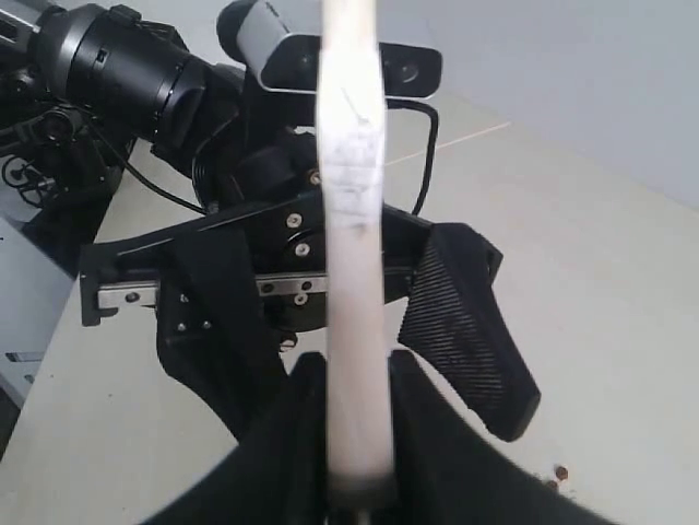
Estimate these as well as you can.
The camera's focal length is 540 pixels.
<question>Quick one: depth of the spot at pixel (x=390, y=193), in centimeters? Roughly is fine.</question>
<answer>75 cm</answer>
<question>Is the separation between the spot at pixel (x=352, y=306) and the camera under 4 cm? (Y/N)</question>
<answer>N</answer>
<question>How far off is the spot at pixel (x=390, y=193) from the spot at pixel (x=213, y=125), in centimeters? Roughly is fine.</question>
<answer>49 cm</answer>
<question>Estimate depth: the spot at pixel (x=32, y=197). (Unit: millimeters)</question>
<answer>1160 mm</answer>
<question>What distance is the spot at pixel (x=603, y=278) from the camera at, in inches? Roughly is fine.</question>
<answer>19 in</answer>
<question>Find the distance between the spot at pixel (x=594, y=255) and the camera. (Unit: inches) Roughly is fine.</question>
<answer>21 in</answer>
